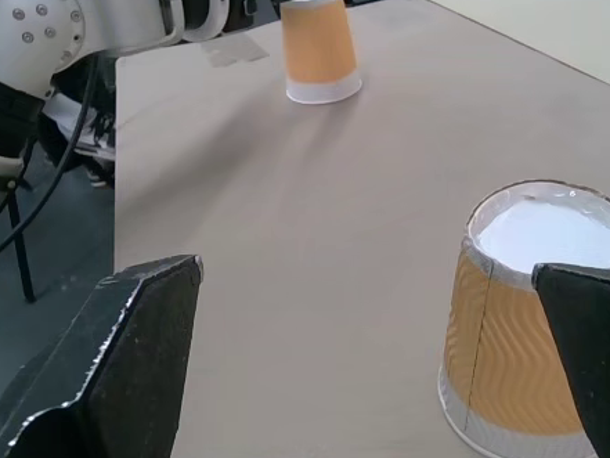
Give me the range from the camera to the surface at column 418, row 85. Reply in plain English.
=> 0.482 metres, roughly.
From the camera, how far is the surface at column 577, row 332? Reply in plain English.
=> The surface at column 577, row 332 sits about 0.086 metres away.
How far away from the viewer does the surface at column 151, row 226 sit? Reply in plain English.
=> It's about 0.359 metres away.
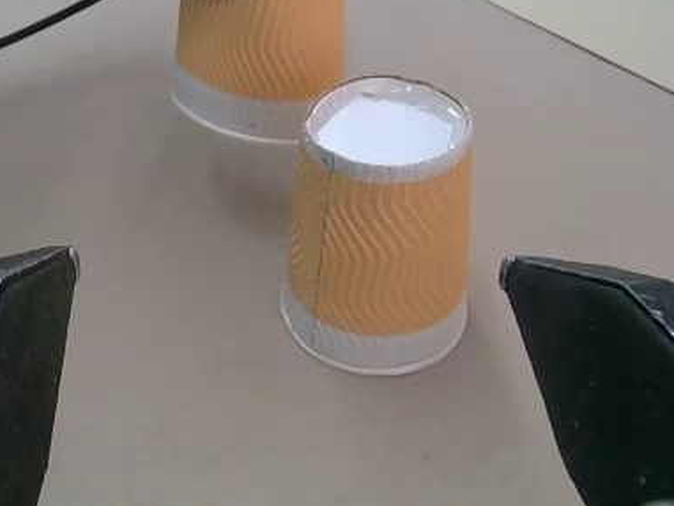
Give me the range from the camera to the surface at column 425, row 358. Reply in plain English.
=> 0.255 metres, roughly.
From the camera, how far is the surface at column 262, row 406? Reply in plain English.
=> The surface at column 262, row 406 sits about 0.240 metres away.
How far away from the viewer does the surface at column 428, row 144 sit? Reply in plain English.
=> It's about 0.214 metres away.
